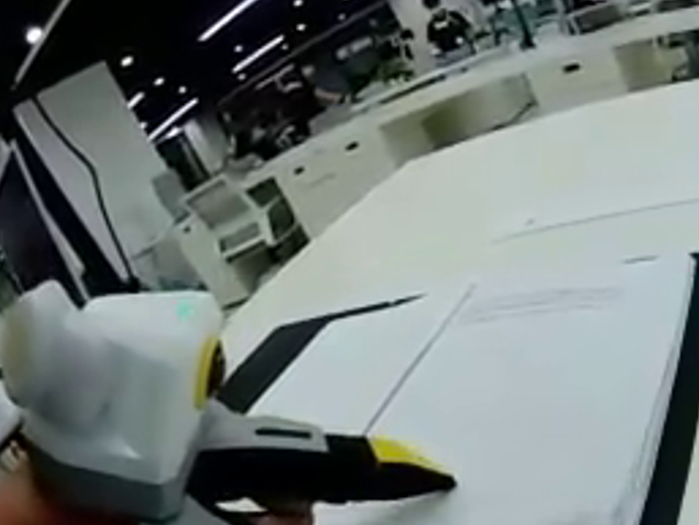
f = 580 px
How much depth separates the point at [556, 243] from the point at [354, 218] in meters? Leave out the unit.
0.51

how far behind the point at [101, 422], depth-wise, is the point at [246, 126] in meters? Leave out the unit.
5.23

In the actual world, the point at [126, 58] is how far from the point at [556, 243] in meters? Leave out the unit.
5.66

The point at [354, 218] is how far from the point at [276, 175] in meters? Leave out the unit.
2.30

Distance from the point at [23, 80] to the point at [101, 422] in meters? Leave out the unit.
5.17

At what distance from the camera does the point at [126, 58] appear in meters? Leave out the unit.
5.18

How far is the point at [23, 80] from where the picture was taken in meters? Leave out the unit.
4.21

